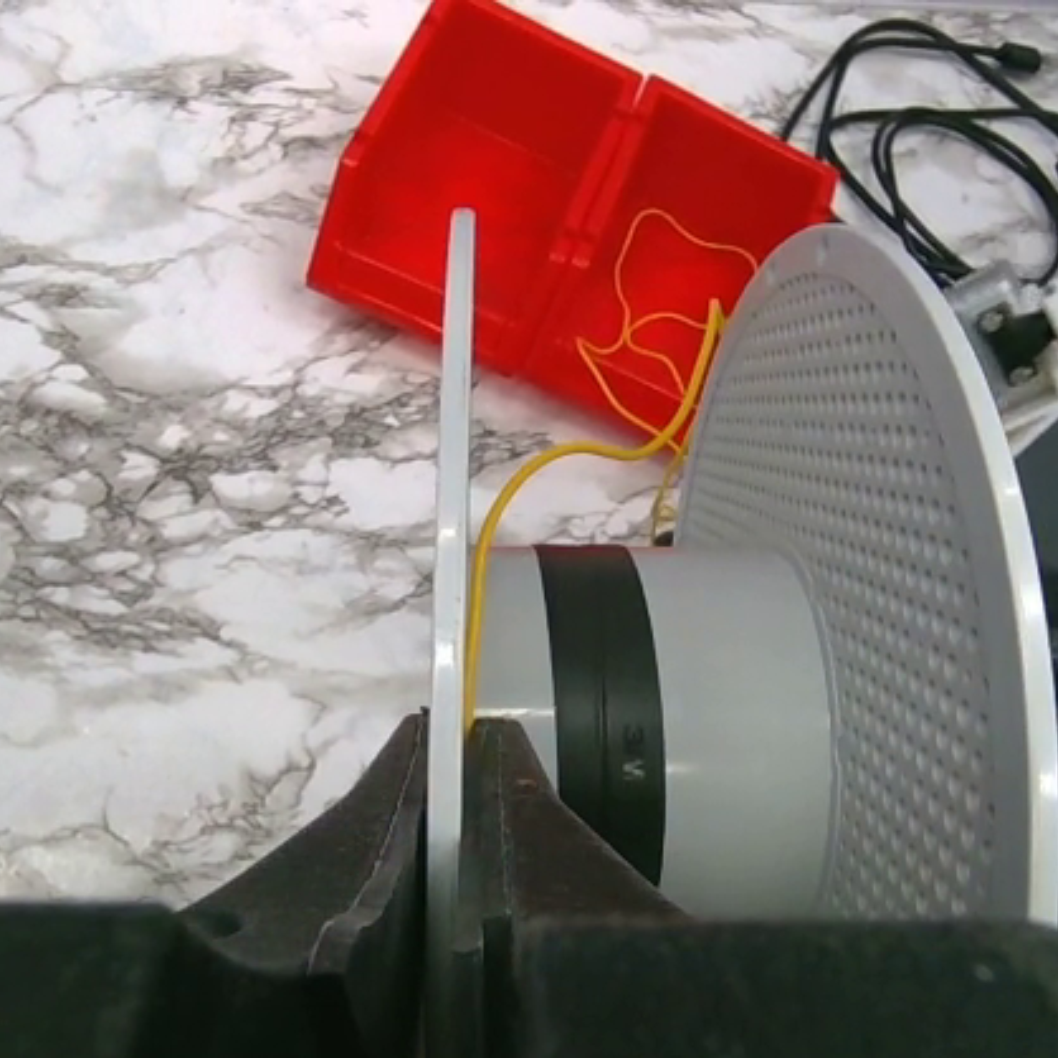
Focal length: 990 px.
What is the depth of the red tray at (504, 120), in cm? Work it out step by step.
Physical span ≈ 18.3 cm
Opposite edges: (499, 371), (636, 74)
Span in pixels = √((636 - 499)² + (371 - 74)²) = 327 px
Depth = focal length · physical span / span in pixels = 990 · 18.3 / 327 = 55.4 cm
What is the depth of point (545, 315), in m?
0.504
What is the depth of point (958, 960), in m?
0.033
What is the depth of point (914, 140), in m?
0.682
